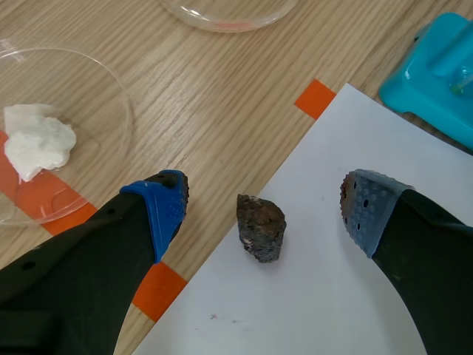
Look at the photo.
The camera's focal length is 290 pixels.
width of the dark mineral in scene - 18 mm
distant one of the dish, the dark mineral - the dish
